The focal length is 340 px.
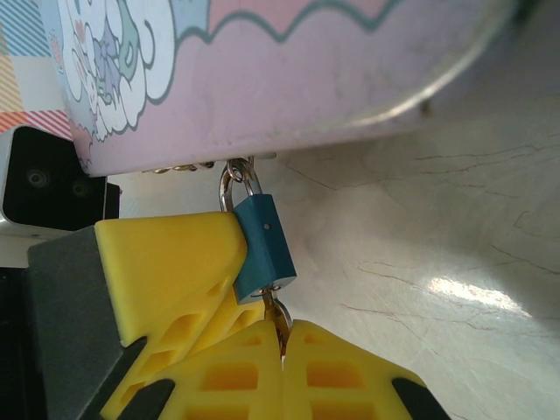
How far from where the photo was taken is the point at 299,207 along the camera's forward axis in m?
0.153

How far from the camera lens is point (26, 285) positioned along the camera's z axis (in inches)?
3.93

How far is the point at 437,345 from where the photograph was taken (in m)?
0.111

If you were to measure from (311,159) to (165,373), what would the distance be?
9.7 centimetres

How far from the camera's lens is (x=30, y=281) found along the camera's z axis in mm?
99

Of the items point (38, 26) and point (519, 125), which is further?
point (38, 26)

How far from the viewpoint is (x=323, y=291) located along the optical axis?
15.3 centimetres

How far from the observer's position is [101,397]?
7.9 cm

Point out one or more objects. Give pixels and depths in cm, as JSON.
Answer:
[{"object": "key", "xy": [277, 313], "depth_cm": 9.2}]

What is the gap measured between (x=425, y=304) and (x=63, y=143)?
0.161m

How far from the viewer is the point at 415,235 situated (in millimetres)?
109

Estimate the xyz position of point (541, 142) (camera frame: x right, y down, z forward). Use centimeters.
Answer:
(6.0, -1.6, 7.7)

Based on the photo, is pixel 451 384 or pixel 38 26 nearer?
pixel 451 384

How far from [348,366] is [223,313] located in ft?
0.154

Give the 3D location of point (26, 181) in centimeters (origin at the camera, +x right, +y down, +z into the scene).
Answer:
(-10.2, -1.2, 13.9)

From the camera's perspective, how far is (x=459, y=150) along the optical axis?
92 mm

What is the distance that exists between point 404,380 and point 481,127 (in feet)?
0.211

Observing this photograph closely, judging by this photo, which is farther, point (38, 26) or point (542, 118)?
point (38, 26)
